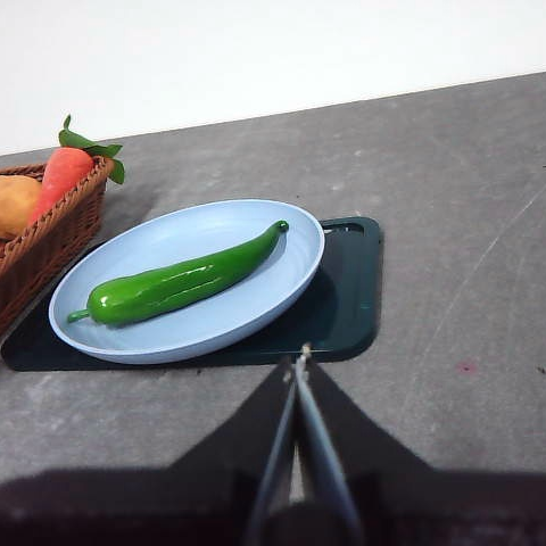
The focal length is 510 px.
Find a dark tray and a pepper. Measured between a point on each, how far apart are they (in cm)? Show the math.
Dark tray: pixel (334, 315), depth ~ 33.2 cm
Pepper: pixel (134, 298), depth ~ 34.5 cm
Difference in the image plane ~ 13.4 cm
Depth difference = 34.5 - 33.2 = 1.3 cm
Total distance = sqrt(difference in the image plane**2 + depth difference**2) = sqrt(13.4**2 + 1.3**2) = 13.5 cm
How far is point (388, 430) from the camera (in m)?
0.255
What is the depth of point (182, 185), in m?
0.578
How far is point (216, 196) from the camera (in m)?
0.535
